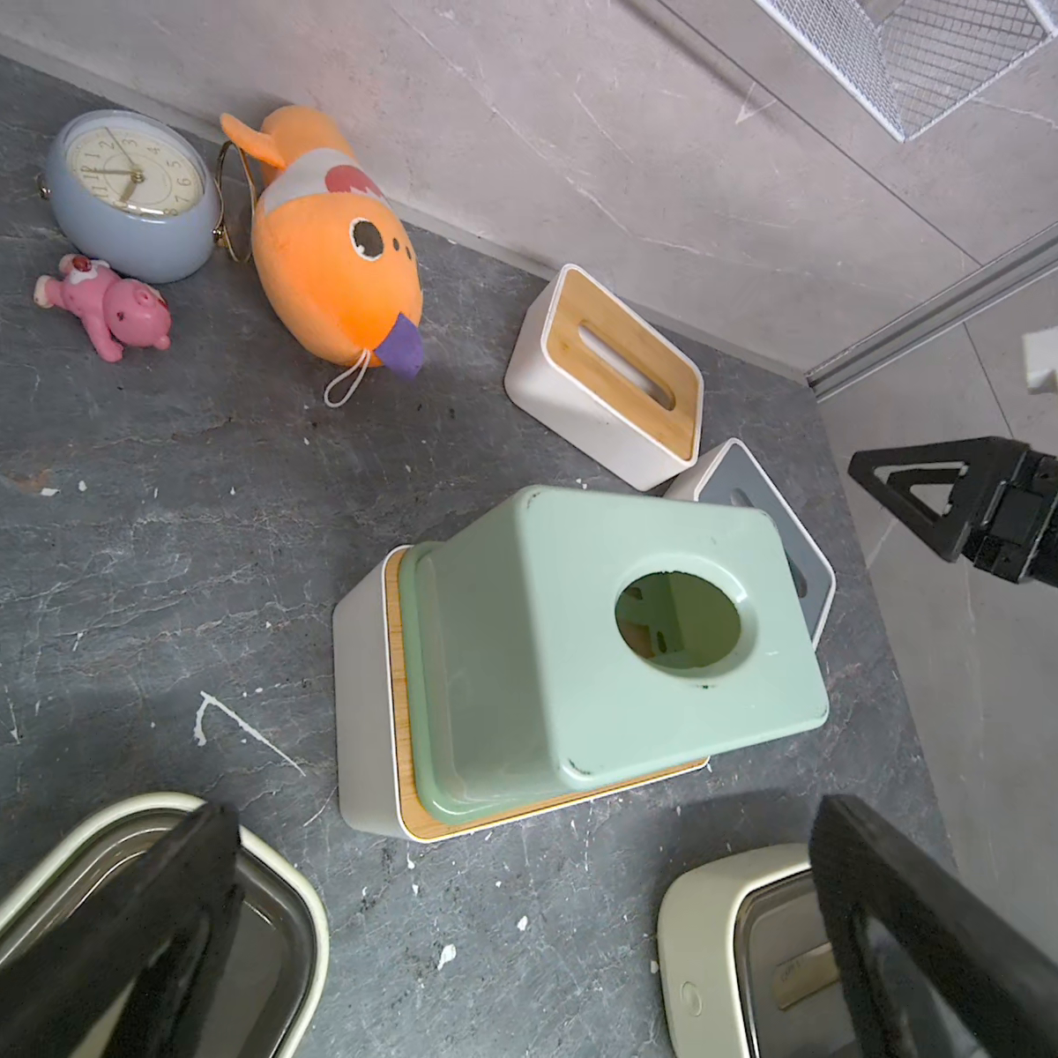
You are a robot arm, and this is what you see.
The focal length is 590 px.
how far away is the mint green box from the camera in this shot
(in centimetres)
22.7 cm.
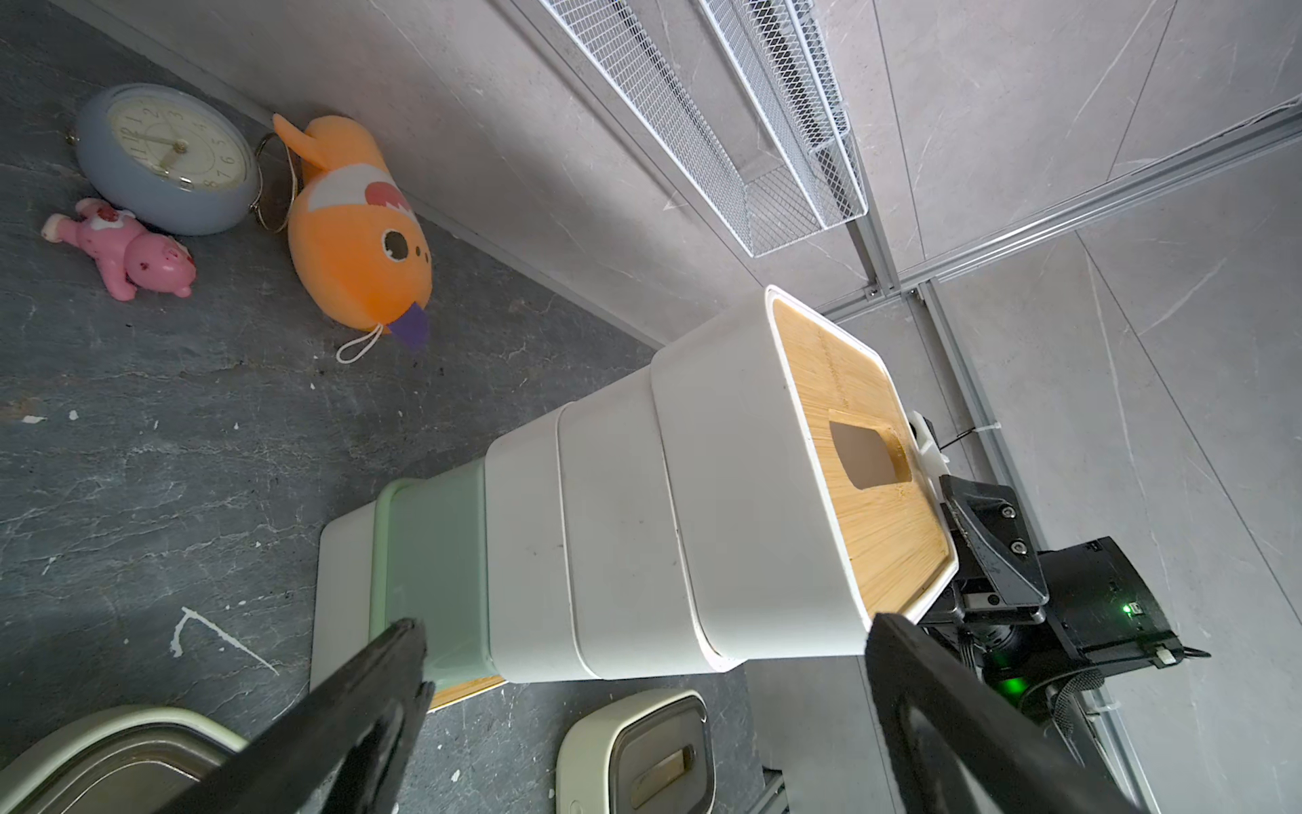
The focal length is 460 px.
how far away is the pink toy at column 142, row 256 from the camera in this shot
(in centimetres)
28.6 cm.
